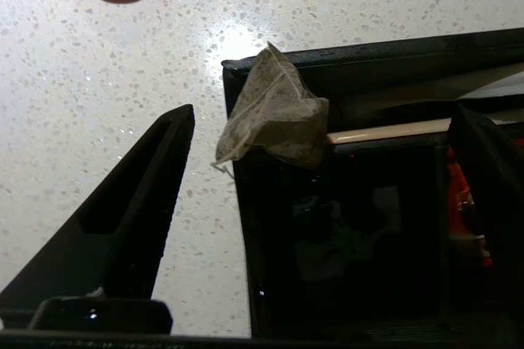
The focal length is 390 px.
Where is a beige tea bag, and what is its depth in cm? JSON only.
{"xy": [272, 120], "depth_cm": 12.6}
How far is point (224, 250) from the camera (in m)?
0.238
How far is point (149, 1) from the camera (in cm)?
23.8
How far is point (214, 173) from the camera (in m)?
0.238
